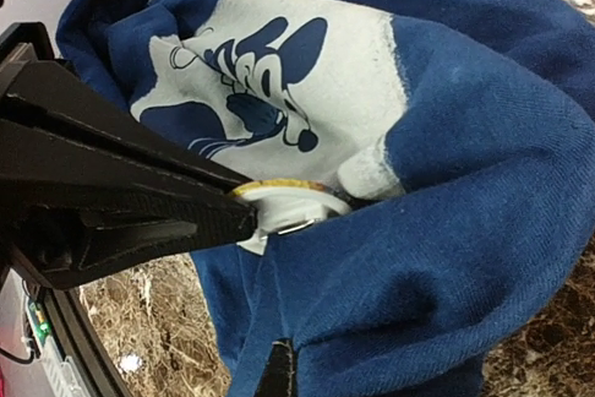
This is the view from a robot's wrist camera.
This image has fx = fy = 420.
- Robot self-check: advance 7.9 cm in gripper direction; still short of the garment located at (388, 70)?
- nope
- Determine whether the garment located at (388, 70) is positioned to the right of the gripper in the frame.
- yep
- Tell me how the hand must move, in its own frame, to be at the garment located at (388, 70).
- right by 2.4 cm, up by 5.5 cm, forward by 5.1 cm
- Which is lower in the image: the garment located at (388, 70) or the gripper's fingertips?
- the gripper's fingertips
